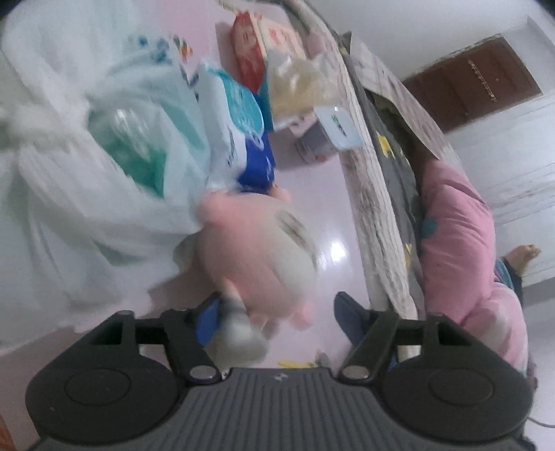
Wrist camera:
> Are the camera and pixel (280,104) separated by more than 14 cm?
yes
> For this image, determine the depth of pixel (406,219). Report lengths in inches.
18.4 in from the camera.
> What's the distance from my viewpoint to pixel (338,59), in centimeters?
Estimated at 39.9 cm.
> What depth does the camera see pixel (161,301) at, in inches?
It's roughly 6.5 in from the lens.
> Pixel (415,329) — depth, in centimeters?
Its depth is about 8.5 cm.
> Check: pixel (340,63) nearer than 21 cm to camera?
no
